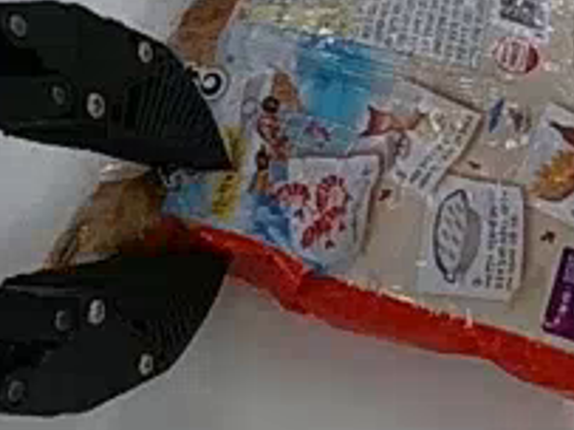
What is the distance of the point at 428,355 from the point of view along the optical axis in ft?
0.698

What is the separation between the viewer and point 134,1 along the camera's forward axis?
26.7 centimetres

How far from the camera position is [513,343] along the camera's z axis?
0.577 ft

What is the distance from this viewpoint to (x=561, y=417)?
0.209 m

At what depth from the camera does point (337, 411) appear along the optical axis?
0.200 m

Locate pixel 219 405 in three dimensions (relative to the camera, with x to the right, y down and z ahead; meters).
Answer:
(-0.019, 0.058, 0.196)

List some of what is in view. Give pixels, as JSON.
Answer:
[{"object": "bag", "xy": [442, 176]}]

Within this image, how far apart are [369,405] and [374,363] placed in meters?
0.014

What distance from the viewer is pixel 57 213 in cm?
21.6

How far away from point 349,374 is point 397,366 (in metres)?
0.017

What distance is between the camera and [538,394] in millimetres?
212

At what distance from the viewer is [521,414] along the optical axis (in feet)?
0.681

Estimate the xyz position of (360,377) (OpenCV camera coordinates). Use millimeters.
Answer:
(25, 54, 206)
